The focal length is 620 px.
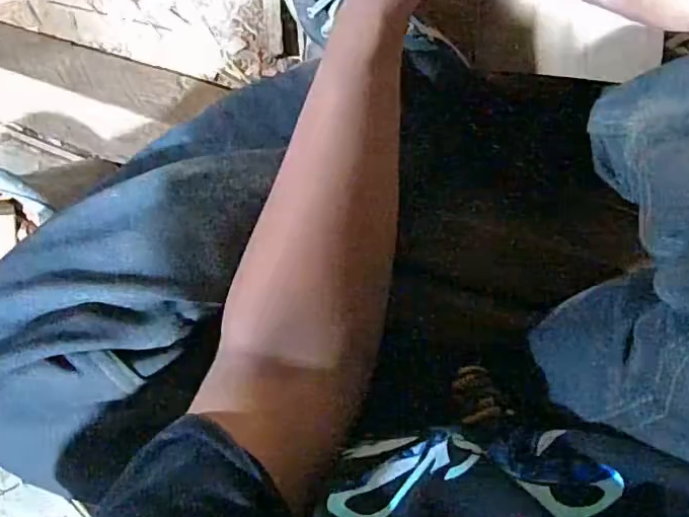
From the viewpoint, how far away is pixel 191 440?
0.904 ft

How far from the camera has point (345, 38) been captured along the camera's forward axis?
34.4cm

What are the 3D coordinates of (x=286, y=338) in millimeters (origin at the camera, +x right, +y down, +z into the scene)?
(-32, 43, 332)

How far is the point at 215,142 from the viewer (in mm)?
428

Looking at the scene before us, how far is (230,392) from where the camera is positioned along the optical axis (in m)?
0.31

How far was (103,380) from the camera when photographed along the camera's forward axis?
0.31 meters

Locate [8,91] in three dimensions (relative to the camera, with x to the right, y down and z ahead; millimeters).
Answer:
(-381, -170, 602)

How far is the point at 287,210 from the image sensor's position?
0.35 metres

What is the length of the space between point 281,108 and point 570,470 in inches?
11.59

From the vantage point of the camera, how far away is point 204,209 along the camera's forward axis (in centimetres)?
37.5

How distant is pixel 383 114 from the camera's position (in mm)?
350

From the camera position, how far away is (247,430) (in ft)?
0.95

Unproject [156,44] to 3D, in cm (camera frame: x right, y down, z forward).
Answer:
(-22.2, -23.8, 66.1)
